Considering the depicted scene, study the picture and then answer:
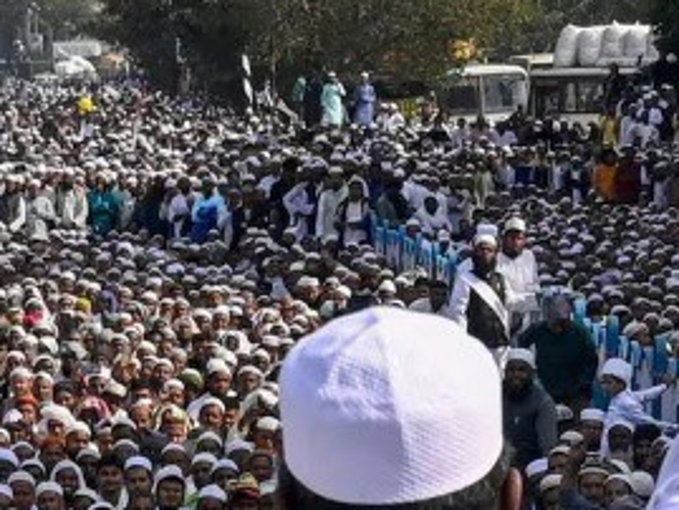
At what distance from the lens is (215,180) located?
41.3m

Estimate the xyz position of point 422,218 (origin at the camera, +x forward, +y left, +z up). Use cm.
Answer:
(3595, -88, 39)

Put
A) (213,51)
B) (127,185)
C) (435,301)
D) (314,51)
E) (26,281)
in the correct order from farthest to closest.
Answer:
1. (213,51)
2. (314,51)
3. (127,185)
4. (26,281)
5. (435,301)

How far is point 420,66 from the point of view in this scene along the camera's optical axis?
214 ft

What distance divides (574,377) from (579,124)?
121ft

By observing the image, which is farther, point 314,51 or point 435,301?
point 314,51

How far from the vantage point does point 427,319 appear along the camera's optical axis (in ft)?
8.22

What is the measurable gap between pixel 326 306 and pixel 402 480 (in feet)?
79.9

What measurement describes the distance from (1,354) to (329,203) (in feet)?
43.3

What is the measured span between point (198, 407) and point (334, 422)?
17226mm

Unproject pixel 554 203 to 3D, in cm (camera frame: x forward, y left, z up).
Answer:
(4170, -263, 64)

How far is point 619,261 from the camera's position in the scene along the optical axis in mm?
30373

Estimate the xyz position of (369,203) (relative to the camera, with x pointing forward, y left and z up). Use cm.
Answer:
(3609, -32, 55)

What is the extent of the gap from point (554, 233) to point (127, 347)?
11411 mm

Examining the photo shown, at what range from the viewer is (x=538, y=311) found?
22583 millimetres

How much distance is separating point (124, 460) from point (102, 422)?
2.65m

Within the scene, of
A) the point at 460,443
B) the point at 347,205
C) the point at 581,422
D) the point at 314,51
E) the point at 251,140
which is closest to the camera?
the point at 460,443

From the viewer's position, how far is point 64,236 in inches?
1564

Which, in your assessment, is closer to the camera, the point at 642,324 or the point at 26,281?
the point at 642,324

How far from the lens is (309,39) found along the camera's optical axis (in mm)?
65891

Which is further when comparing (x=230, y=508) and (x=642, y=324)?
(x=642, y=324)

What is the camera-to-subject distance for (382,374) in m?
2.39

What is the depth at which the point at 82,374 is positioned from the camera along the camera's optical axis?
72.3 ft
